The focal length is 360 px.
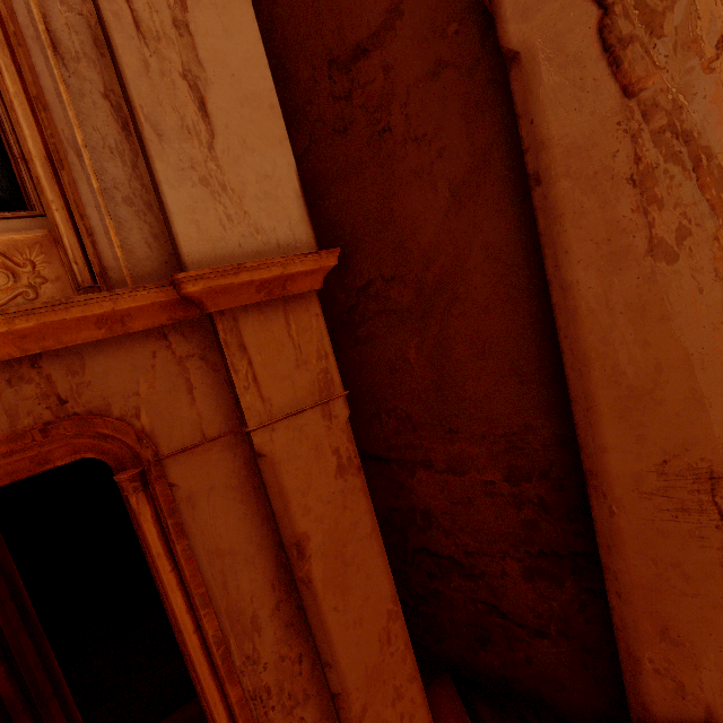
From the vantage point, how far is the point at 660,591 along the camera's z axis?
7.82 feet

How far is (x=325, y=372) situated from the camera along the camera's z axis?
2416 mm

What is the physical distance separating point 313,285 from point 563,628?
367 centimetres

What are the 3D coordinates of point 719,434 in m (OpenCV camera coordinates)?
(1.98, 0.40, 2.00)

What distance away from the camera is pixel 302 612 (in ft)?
8.11

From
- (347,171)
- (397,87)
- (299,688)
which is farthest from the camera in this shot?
(347,171)

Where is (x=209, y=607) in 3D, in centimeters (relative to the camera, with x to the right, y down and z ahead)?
(-96, 155, 228)

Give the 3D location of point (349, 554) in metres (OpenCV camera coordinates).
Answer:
(-0.08, 1.33, 2.49)

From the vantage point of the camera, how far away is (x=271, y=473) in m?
2.23

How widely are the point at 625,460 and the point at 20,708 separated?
5.73 meters

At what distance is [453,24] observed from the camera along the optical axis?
249 centimetres

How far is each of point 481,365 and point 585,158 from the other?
1546 millimetres

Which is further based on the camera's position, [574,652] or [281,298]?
[574,652]

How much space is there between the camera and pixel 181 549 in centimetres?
220

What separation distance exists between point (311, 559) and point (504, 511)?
183 centimetres

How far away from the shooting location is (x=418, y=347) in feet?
10.7

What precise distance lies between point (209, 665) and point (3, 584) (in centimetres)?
273

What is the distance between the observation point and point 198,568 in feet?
7.23

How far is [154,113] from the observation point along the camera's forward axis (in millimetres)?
1876

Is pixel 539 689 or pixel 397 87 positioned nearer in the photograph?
pixel 397 87

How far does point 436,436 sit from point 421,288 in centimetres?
138

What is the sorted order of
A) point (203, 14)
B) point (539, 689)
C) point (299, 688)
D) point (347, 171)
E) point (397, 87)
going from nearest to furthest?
point (203, 14) → point (299, 688) → point (397, 87) → point (347, 171) → point (539, 689)

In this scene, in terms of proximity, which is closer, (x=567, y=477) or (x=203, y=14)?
(x=203, y=14)
